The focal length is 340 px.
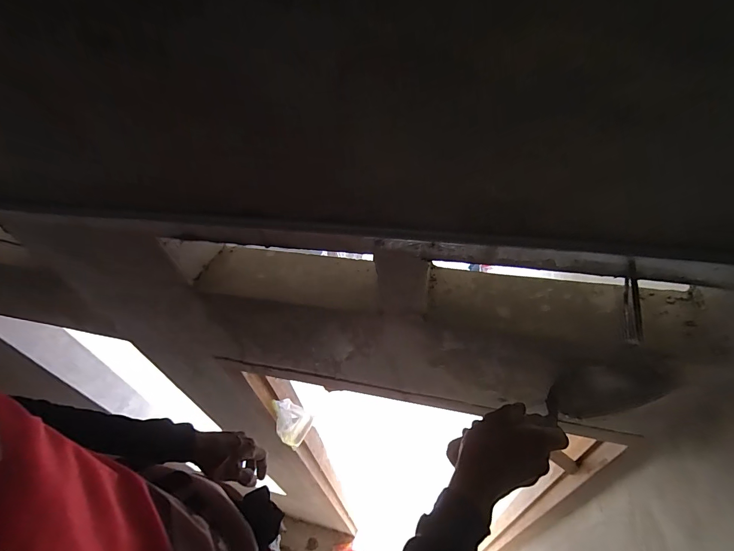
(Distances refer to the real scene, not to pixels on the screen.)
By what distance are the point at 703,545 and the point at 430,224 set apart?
51.5 cm

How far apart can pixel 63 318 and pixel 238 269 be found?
1.560 ft

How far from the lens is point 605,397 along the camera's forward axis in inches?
16.44

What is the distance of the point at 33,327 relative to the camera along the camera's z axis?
1.080 metres

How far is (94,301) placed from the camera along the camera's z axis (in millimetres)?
654

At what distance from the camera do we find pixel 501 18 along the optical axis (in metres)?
0.191

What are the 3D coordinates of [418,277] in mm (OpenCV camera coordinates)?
(60, 3, 389)

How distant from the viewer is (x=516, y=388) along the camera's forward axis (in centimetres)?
50.6

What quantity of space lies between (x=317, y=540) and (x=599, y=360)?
7.316ft

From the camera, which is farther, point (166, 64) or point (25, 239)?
point (25, 239)

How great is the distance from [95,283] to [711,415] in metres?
0.929

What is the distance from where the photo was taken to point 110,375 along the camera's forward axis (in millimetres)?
1242

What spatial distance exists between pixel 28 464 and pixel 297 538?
7.637 feet

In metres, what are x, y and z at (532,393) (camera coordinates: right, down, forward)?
(0.245, 0.174, 0.502)

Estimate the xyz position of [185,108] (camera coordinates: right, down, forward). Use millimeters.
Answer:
(-187, -171, 355)

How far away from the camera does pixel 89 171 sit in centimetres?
50.1

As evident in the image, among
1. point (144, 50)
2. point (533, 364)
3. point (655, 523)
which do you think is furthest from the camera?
point (655, 523)

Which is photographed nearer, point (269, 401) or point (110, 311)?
point (110, 311)

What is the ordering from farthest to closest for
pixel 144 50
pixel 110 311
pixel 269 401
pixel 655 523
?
pixel 269 401
pixel 110 311
pixel 655 523
pixel 144 50

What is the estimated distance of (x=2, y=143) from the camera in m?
0.471

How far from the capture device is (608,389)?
0.414 meters

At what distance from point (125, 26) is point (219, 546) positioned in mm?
495

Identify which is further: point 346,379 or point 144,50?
point 346,379
